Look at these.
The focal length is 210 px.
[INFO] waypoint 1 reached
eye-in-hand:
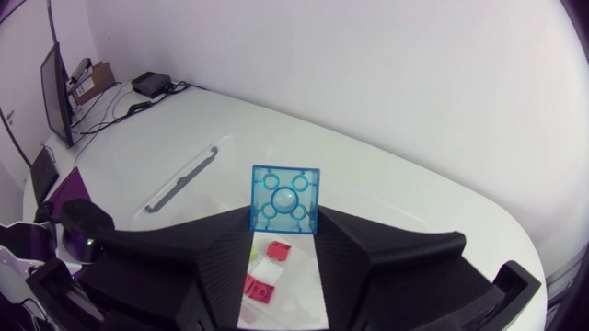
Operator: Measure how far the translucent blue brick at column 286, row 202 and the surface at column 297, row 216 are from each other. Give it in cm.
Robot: 0.9 centimeters
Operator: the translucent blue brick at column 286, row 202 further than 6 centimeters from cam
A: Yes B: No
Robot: A
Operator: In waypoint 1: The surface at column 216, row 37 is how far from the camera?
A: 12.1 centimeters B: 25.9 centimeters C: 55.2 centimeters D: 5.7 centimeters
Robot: C
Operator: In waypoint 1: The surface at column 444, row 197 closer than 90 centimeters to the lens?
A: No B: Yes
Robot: B
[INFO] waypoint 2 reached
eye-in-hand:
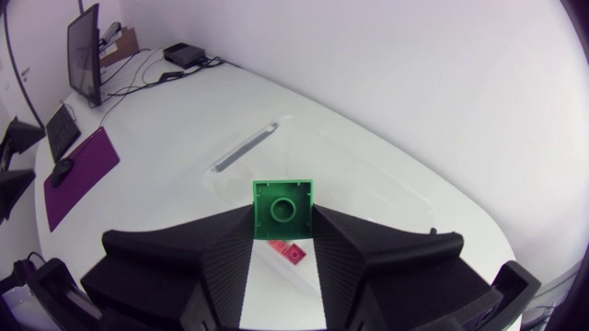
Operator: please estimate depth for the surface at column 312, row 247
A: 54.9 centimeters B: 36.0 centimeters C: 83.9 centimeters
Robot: B
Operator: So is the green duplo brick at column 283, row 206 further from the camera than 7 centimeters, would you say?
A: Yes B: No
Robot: A
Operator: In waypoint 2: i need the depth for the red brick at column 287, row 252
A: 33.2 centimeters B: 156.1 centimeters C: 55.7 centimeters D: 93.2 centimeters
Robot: A
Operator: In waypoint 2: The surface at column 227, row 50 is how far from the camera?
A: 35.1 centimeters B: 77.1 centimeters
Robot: B
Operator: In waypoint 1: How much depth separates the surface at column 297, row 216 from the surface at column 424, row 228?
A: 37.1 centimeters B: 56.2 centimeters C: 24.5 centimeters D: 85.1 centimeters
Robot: C
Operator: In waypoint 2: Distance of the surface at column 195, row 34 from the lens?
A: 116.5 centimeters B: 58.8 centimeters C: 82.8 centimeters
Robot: C
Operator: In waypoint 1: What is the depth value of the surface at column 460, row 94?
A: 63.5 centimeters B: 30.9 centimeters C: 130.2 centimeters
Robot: B
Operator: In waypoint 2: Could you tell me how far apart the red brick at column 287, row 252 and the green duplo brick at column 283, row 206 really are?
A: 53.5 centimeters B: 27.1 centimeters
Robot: B
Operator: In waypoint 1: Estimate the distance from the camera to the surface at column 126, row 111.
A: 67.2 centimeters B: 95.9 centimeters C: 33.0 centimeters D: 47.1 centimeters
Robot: A
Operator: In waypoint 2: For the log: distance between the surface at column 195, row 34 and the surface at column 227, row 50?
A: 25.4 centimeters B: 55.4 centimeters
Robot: A
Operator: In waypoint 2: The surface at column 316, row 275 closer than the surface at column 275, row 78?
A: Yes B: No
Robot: A
